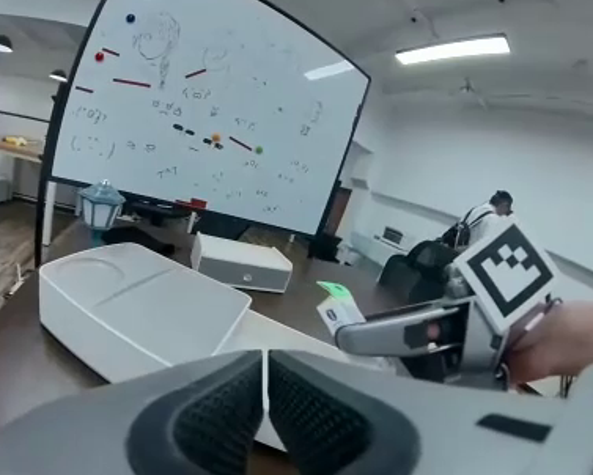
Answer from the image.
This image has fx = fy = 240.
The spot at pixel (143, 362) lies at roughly 196 mm from the camera.
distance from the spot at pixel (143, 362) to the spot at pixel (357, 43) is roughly 4332 mm
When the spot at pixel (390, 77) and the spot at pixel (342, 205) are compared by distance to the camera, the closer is the spot at pixel (390, 77).
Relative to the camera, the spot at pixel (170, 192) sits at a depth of 785 mm.
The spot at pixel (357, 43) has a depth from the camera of 3008 mm.
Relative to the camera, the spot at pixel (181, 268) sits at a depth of 382 mm.
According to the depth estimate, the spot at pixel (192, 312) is 288 mm from the camera.
